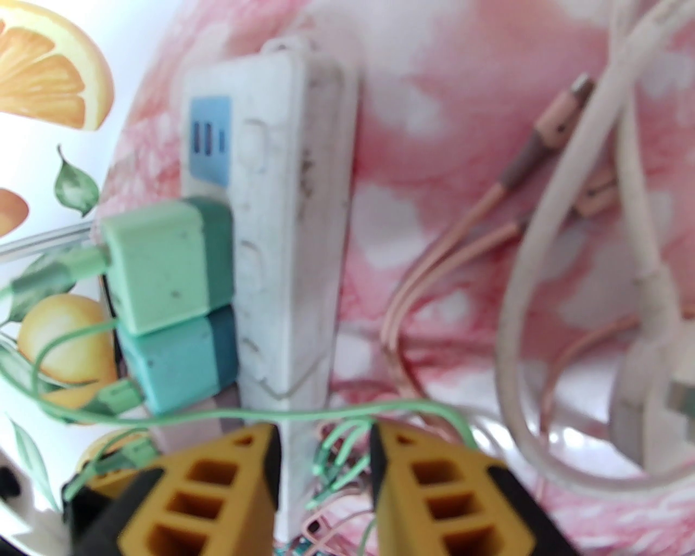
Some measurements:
Question: Could you figure out which of the spot at pixel column 325, row 201 and the spot at pixel column 104, row 373 is farther away? Format: JSON
Answer: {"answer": "spot at pixel column 104, row 373"}

Question: camera distance: the spot at pixel column 501, row 80 less than the spot at pixel column 149, row 108? Format: JSON
Answer: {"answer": true}

Question: Which is farther away in this picture, the spot at pixel column 317, row 164 or the spot at pixel column 236, row 471? Format: JSON
Answer: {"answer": "spot at pixel column 317, row 164"}

Question: what is distance of the spot at pixel column 544, row 358 to the camera
[inches] Format: JSON
Answer: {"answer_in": 3.4}

Question: If I drew a straight line from the spot at pixel column 325, row 201 to the spot at pixel column 544, row 358, how long would it be? [inches] Format: JSON
Answer: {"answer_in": 3.3}

